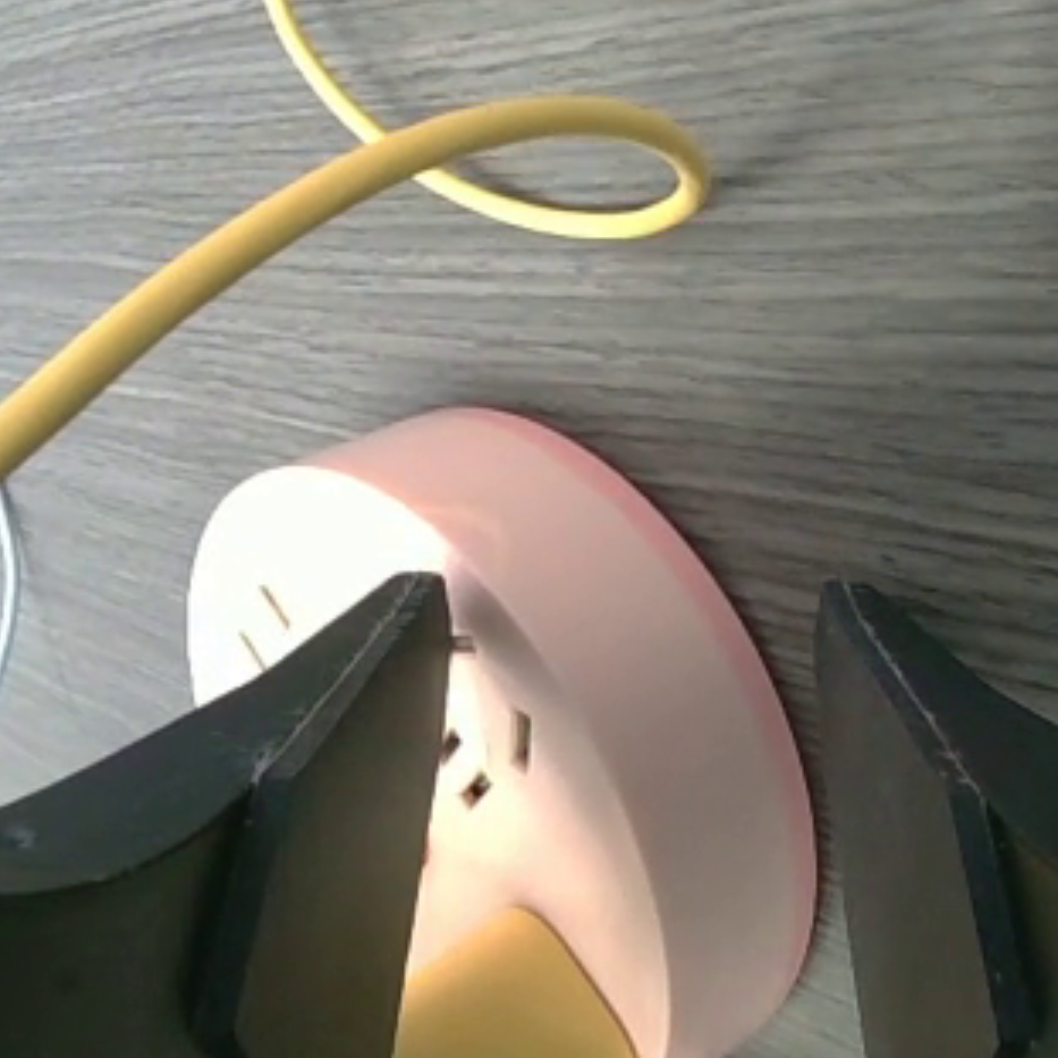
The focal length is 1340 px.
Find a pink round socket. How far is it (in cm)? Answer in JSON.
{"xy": [624, 797], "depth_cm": 14.2}
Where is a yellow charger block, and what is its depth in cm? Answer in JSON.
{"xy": [508, 1056], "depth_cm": 14.5}
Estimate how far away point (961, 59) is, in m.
0.124
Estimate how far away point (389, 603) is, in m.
0.129
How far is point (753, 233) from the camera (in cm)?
14.6
